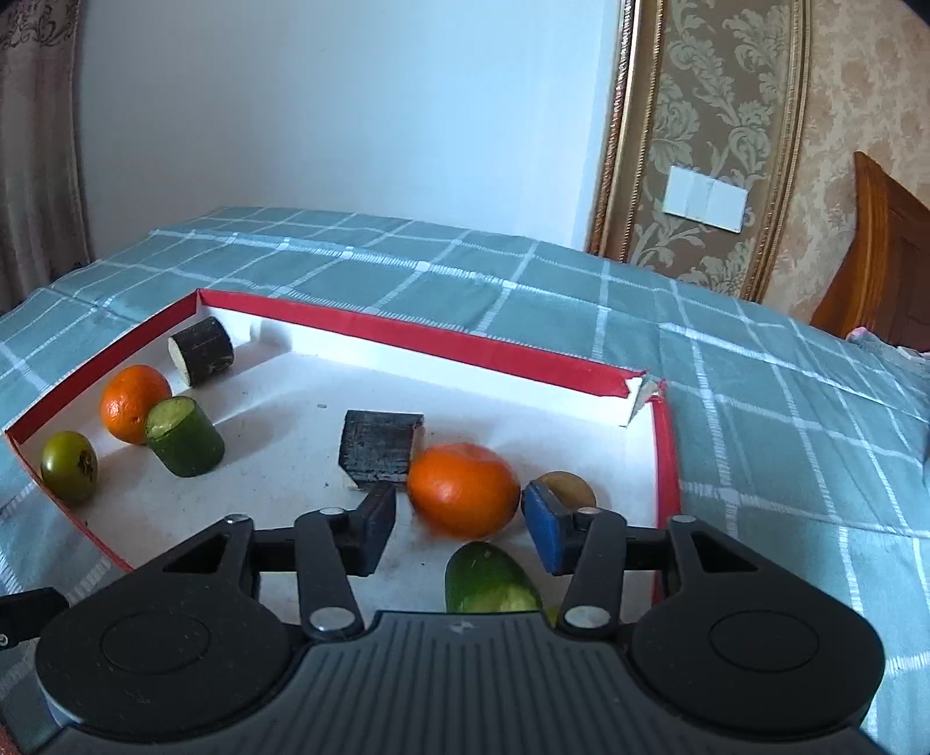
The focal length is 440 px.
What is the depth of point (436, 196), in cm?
77.4
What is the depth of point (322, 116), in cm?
68.8
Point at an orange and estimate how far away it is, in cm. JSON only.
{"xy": [463, 488], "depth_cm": 15.2}
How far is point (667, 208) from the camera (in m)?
0.668
